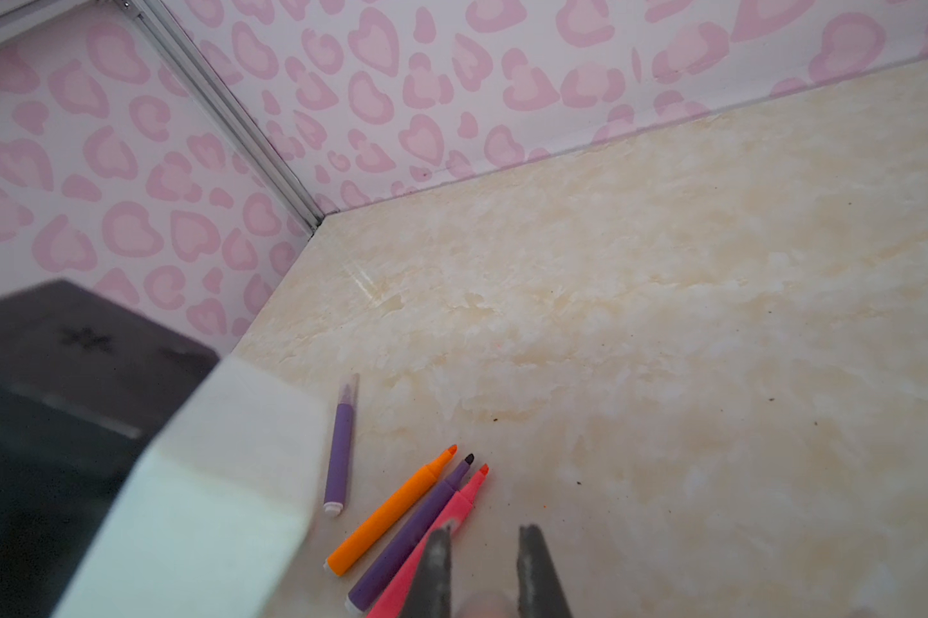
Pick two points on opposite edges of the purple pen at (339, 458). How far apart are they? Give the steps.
Actual size ≈ 12.7 cm
Endpoints: (333, 516), (349, 379)
Size in pixels = √((349 − 333)² + (516 − 379)²) = 138 px
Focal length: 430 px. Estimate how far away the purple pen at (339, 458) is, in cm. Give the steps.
Depth = focal length × actual size ÷ size in pixels = 430 × 12.7 ÷ 138 = 39.6 cm
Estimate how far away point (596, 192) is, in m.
0.47
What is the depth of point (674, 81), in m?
0.49
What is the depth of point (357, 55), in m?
0.58
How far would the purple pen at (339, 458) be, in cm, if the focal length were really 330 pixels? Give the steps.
Depth = focal length × actual size ÷ size in pixels = 330 × 12.7 ÷ 138 = 30.4 cm
